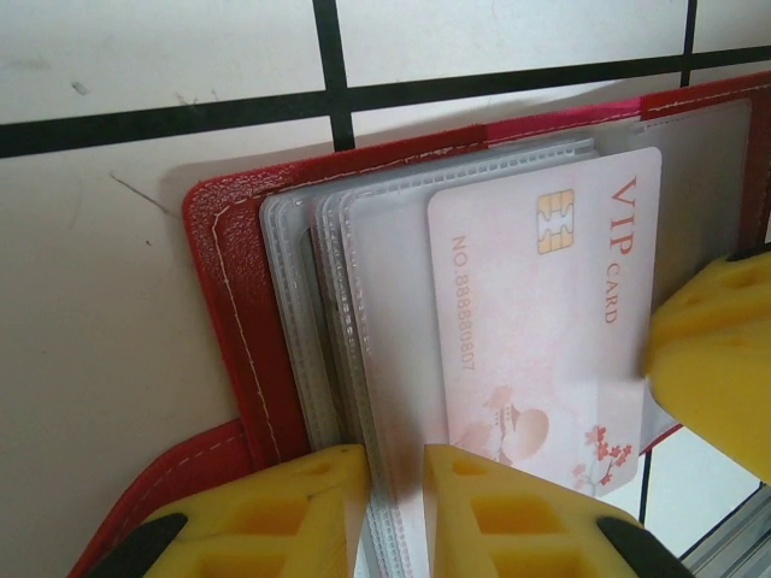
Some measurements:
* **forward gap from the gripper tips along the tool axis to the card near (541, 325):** 1.5 cm
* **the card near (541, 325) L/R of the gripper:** right
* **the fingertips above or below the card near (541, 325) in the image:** below
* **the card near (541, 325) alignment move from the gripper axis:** 3.0 cm right, 2.3 cm up
